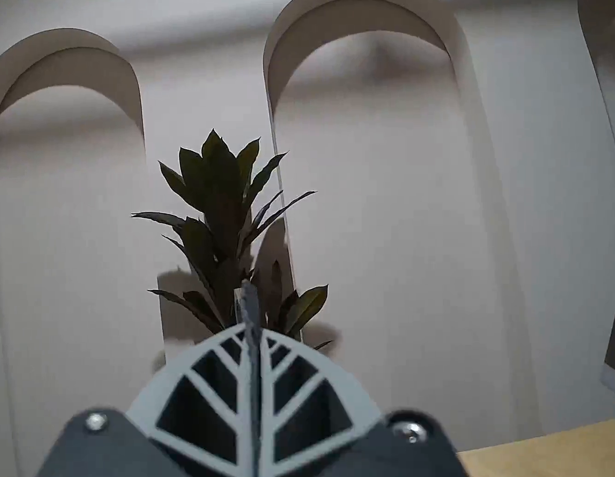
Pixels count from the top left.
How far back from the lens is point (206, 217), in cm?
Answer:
133
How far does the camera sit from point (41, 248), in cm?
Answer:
179
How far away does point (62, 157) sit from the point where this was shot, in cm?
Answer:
182
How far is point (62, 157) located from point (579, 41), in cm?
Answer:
220
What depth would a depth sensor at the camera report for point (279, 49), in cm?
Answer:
187
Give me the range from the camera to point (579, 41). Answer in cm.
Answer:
168
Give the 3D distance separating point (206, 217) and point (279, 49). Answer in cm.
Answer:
95
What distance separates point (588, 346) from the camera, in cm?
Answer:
159
